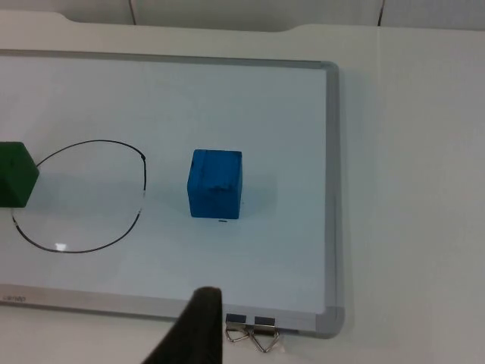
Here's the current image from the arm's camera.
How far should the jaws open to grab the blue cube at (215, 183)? Around 0.052 meters.
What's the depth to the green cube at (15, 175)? Around 0.480 meters.
